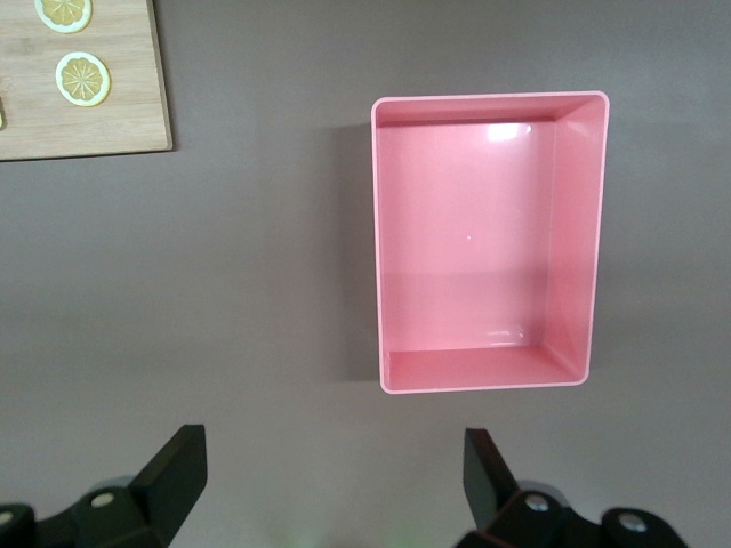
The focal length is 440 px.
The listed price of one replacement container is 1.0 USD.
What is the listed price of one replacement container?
1.0 USD
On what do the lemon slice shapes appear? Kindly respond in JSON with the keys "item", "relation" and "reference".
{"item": "lemon slice shapes", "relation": "on", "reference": "light wooden board"}
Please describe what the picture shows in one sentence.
The picture shows an empty pink rectangular bin on a grey surface, with part of a light wooden board bearing lemon slice shapes at the upper left and two black gripper fingers at the bottom.
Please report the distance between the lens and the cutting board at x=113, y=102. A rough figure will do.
20 in.
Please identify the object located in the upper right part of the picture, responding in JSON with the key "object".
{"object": "empty pink rectangular bin"}
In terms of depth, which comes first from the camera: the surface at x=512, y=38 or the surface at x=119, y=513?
The surface at x=119, y=513.
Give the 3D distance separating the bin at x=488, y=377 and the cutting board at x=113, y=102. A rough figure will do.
22 in.
